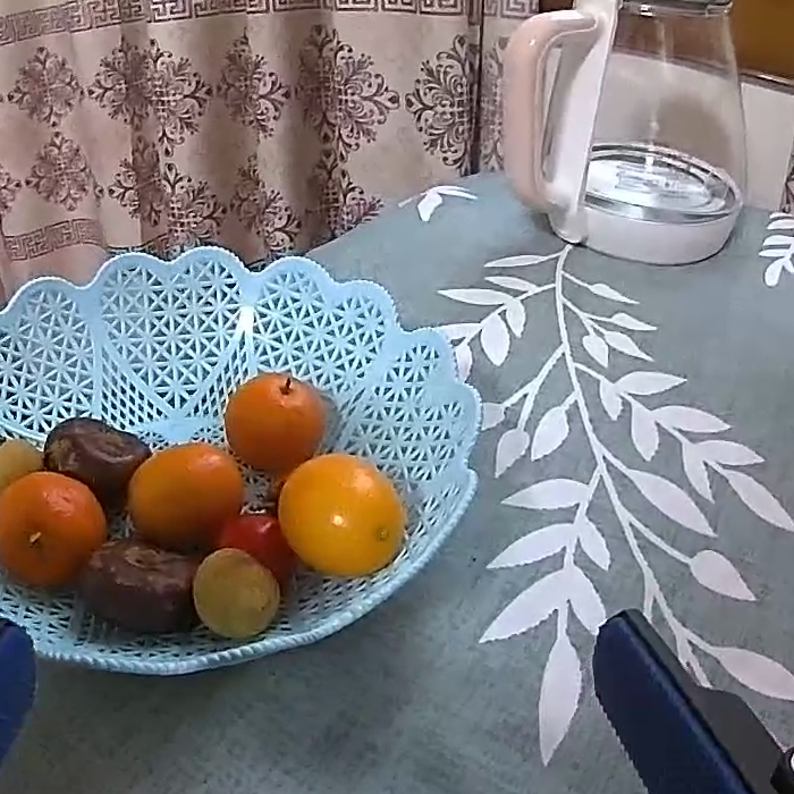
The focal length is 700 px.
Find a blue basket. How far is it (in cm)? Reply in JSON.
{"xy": [148, 352], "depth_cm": 31.7}
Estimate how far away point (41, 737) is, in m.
0.192
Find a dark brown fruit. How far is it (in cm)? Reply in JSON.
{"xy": [141, 586], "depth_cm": 20.2}
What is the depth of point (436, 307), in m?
0.369
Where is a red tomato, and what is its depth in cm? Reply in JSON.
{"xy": [254, 531], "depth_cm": 22.8}
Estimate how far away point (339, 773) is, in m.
0.182
